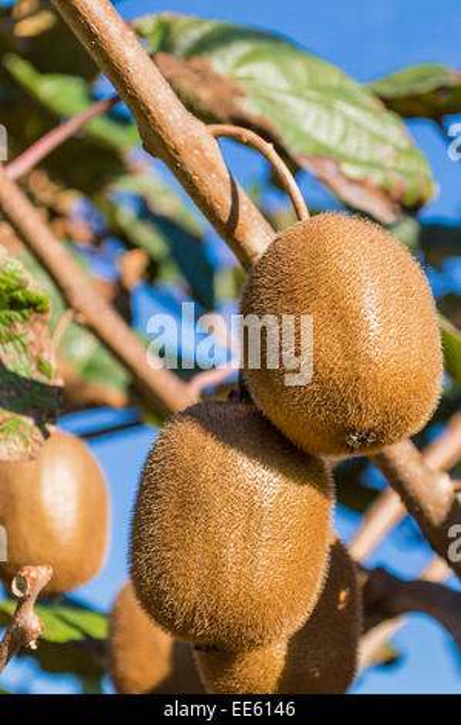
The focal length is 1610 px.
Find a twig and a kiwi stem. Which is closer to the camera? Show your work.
Twig: at (56, 138), depth ≈ 48.6 cm
Kiwi stem: at (269, 156), depth ≈ 40.9 cm
Depths: 40.9 < 48.6
Answer: kiwi stem
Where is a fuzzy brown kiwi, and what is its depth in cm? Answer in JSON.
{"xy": [230, 528], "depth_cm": 38.5}
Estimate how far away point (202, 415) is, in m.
0.404
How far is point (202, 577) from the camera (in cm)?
38.3
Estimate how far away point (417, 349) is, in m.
0.380
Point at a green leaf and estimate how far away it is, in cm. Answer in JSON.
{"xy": [295, 110], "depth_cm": 51.7}
